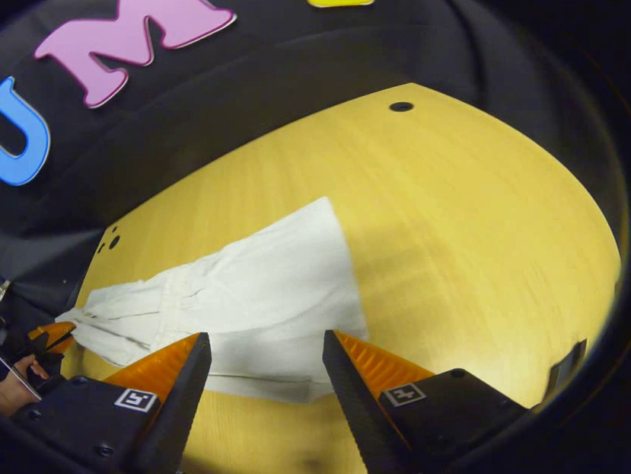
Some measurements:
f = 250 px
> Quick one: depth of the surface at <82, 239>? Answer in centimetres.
53.0
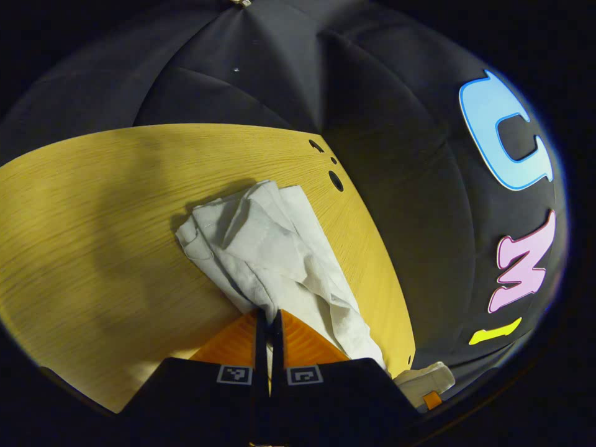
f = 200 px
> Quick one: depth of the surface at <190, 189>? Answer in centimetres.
13.7
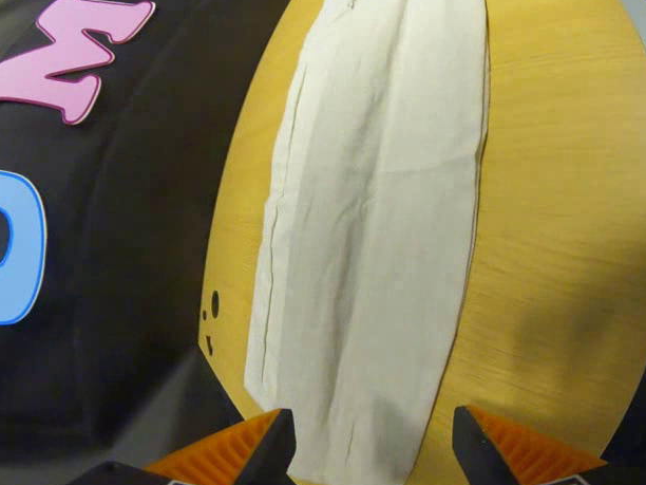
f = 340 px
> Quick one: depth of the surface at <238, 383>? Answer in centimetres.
46.1
